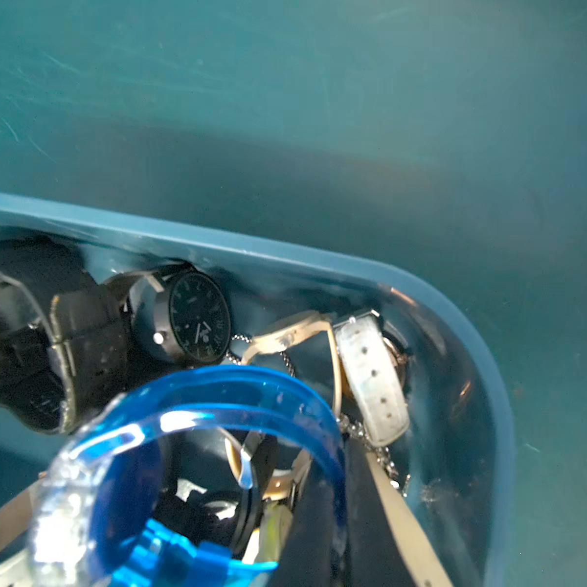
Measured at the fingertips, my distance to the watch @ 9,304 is 13.7 centimeters.
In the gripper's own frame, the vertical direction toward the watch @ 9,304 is up.
